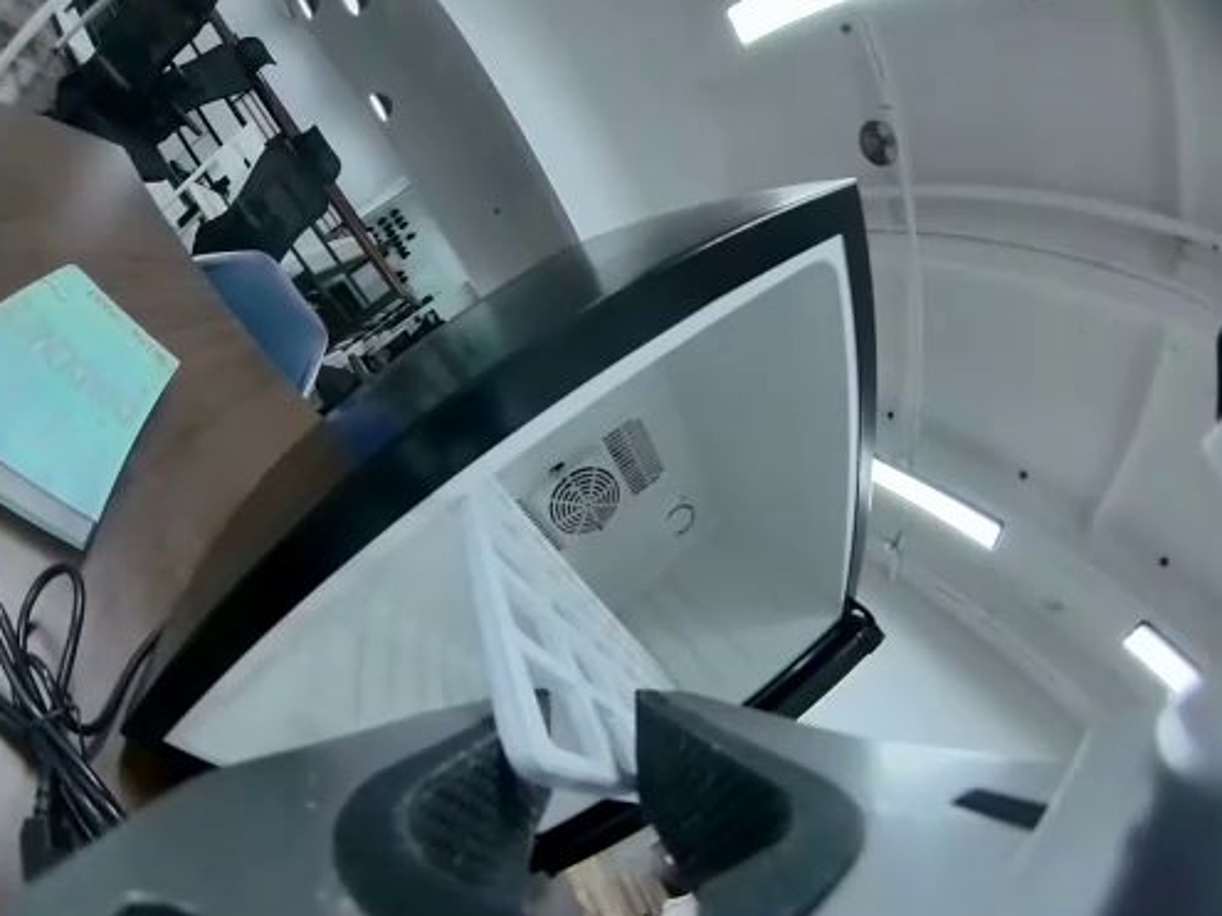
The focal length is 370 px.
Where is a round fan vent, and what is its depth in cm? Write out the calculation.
Location: (586, 499)
Edge pixels: (583, 467), (583, 532)
Span in pixels = 532 - 467 = 65 px
Actual span ≈ 7.2 cm
Distance from the camera = focal length * actual span / span in pixels = 370 * 7.2 / 65 = 41.0 cm
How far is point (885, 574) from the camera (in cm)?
280.0
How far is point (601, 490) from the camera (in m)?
0.393
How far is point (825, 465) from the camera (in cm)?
24.2
